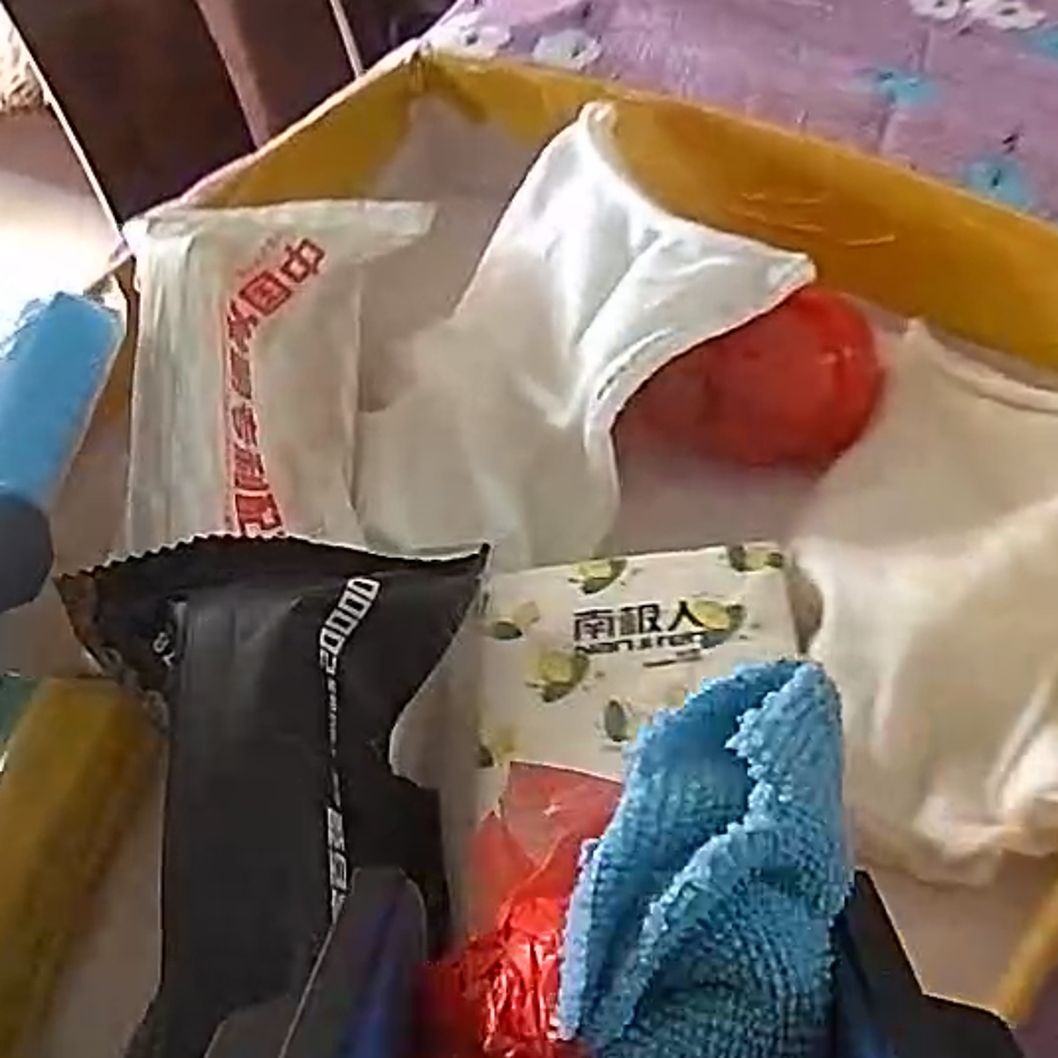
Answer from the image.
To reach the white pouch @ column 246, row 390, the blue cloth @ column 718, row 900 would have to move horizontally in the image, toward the left.
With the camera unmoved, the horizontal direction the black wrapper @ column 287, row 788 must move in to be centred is right.
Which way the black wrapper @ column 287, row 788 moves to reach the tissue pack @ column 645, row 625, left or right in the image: right.
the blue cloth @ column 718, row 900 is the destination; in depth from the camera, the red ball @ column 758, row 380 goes closer
